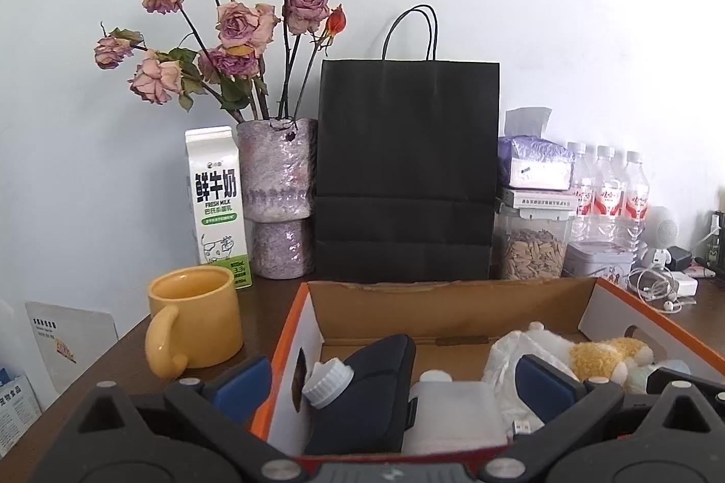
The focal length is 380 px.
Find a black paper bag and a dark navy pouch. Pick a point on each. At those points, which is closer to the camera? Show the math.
Black paper bag: pixel (407, 168), depth ≈ 52.3 cm
Dark navy pouch: pixel (366, 393), depth ≈ 24.7 cm
Comparison: 24.7 < 52.3
Closer to the camera: dark navy pouch
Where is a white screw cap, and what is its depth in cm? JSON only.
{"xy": [327, 383], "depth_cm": 26.2}
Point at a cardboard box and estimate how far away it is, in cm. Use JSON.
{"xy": [448, 311], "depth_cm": 39.2}
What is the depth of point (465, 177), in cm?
51.8
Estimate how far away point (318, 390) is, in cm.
26.0
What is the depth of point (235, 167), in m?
0.485
